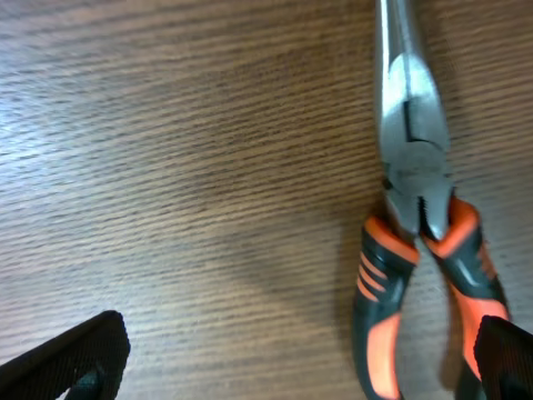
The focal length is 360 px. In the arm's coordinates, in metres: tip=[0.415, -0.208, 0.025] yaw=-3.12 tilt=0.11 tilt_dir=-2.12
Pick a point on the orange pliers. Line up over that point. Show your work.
Orange pliers: pixel (431, 221)
Going straight down, the gripper lands at: (295, 265)
Offset right in the image ≈ 0.040 m
Offset up in the image ≈ 0.022 m
Image right, in the arm's axes = (cos(yaw), sin(yaw)) = (cos(-3.12), sin(-3.12)) = (-1.000, -0.022)
Image up, in the arm's axes = (-sin(yaw), cos(yaw)) = (0.022, -1.000)
Move = offset right × image right + offset up × image up = 0.040 × (-1.000, -0.022) + 0.022 × (0.022, -1.000) = (-0.040, -0.023) m
New position = tip + move = (0.415, -0.208) + (-0.040, -0.023) = (0.375, -0.231) m
Distance to move = √((-0.040)² + (-0.023)²) = 0.046 m
Lined up already (within 0.02 m)? 0.046 ≥ 0.02, so no
